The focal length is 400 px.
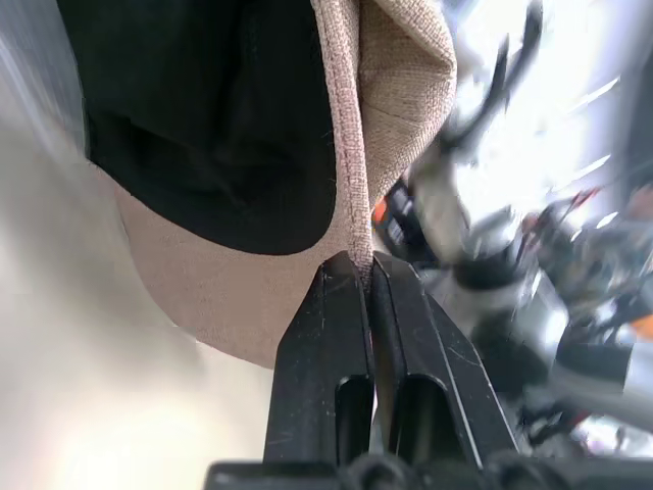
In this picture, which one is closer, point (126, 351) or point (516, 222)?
point (126, 351)

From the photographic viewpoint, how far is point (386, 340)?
6.8 cm

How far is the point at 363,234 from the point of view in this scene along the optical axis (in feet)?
0.30

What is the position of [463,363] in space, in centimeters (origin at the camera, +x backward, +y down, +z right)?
(-6.4, 1.9, 2.2)

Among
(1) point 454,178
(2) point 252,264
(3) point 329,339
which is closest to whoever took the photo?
(3) point 329,339

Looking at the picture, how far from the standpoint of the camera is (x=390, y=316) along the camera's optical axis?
70 mm

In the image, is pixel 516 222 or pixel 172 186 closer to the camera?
pixel 172 186

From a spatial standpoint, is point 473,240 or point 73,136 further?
point 473,240

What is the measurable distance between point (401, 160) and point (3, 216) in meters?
0.14

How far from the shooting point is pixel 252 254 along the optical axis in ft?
0.47

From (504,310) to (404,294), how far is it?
0.24 metres

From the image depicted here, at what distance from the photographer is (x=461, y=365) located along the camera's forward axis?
63 millimetres

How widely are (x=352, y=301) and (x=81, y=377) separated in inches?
4.80

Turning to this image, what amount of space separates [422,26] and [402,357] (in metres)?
0.07

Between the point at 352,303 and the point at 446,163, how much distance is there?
0.18 meters

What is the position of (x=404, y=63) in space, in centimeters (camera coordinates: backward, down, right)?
(-9.9, -4.6, 2.0)

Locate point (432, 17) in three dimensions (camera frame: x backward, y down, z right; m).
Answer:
(-0.086, -0.050, 0.023)

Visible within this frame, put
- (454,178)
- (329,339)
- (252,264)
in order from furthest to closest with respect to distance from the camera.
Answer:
(454,178) > (252,264) > (329,339)

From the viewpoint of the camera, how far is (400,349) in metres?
0.06

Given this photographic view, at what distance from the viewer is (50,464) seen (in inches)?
4.78

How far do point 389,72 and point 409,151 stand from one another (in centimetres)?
2.2

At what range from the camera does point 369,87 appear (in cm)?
10.4

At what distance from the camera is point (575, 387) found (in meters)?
0.29
